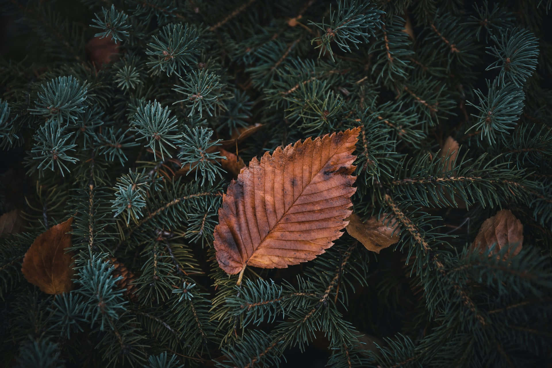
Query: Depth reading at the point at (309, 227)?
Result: I'd say 22.4 cm.
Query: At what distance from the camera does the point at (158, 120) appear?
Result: The point at (158, 120) sits about 21.9 cm away.
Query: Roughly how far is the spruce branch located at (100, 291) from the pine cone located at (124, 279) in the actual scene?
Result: I'd say 3.1 cm.
